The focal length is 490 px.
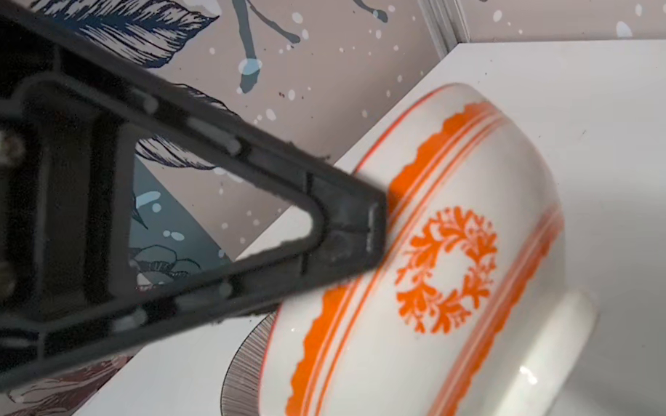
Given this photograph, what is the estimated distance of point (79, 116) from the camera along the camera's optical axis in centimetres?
10.4

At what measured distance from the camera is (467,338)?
0.10 m

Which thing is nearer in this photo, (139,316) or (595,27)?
(139,316)

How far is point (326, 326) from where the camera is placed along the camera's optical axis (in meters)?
0.10

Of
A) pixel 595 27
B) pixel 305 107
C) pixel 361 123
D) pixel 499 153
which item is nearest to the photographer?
pixel 499 153

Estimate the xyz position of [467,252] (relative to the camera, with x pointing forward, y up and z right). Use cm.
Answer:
(10.1, -0.9, 2.9)

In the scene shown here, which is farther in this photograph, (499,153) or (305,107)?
(305,107)

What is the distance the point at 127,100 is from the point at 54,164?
18 mm

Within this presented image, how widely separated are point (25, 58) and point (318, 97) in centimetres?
61.4

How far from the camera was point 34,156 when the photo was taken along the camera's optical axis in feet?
0.32

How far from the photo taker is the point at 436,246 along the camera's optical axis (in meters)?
0.10

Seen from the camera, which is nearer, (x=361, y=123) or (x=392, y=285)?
(x=392, y=285)

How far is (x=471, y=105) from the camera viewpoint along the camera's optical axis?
0.387ft

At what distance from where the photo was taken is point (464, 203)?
0.10 metres

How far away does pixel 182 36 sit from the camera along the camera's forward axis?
0.60m

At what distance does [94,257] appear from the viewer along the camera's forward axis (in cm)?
11.4

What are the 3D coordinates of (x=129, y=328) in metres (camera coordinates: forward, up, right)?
(0.095, -0.021, -0.037)

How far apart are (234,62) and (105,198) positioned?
0.55 meters

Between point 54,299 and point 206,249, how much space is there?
0.57 metres

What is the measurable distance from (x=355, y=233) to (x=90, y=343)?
0.05 metres

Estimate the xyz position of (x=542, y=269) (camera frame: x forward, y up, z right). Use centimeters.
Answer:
(10.6, -1.3, 4.8)

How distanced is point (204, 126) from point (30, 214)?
3.4 cm

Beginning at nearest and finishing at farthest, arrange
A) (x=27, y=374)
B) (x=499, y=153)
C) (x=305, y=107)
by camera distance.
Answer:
1. (x=27, y=374)
2. (x=499, y=153)
3. (x=305, y=107)
